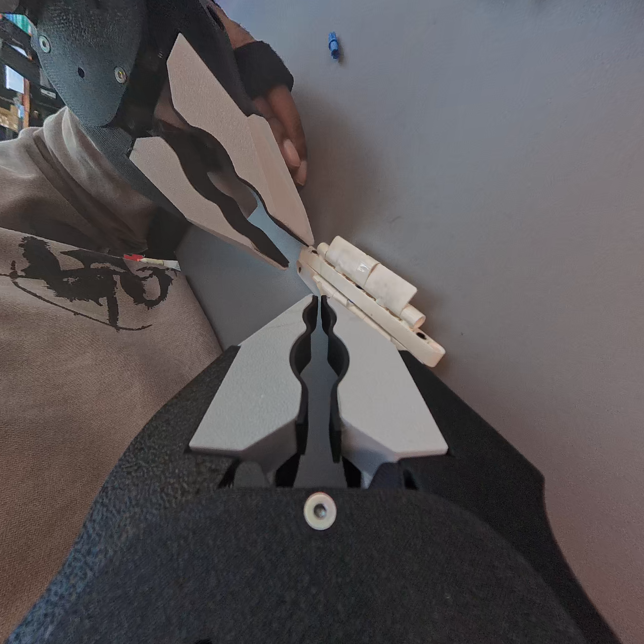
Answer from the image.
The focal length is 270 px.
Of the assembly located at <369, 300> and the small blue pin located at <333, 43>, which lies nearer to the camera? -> The assembly.
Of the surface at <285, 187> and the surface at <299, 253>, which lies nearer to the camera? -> The surface at <285, 187>.
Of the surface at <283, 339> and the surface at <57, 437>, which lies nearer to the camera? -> The surface at <283, 339>.
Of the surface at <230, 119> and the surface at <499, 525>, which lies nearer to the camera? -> The surface at <499, 525>.
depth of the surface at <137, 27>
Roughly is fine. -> 11 cm.
